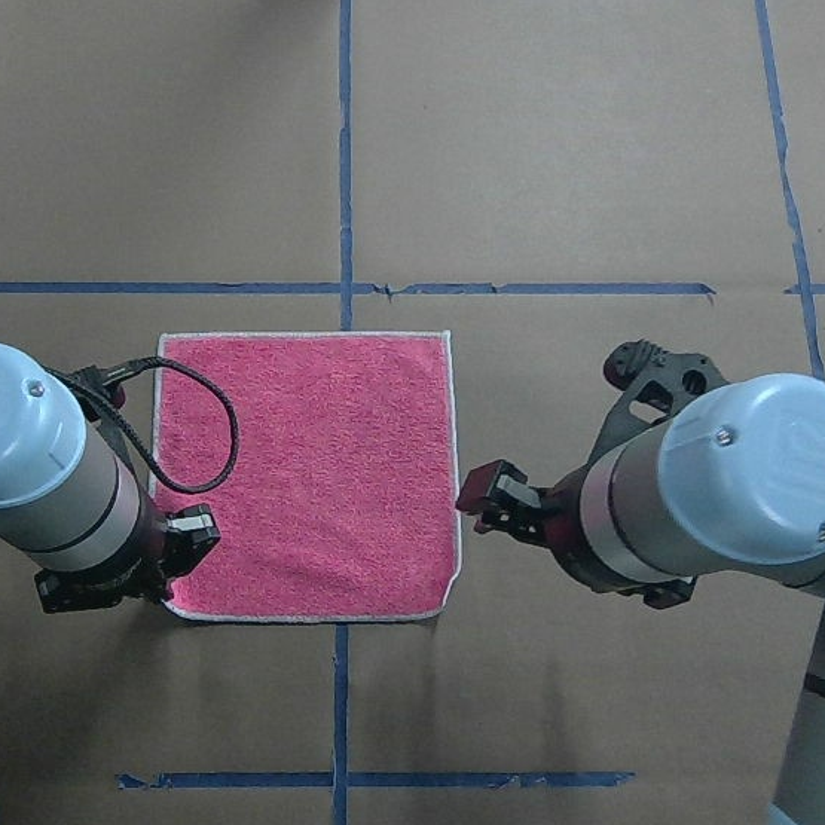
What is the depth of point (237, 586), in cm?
80.1
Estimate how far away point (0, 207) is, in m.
0.926
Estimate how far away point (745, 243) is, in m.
0.919
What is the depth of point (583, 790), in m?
0.754
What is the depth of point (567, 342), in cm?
88.3
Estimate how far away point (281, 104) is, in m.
0.968
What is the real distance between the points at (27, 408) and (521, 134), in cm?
61.7
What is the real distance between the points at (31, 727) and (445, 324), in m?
0.455
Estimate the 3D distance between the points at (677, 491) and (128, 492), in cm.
30.2
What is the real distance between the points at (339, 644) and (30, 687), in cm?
23.3
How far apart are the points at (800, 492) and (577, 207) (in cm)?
56.4
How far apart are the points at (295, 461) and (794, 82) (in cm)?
59.3
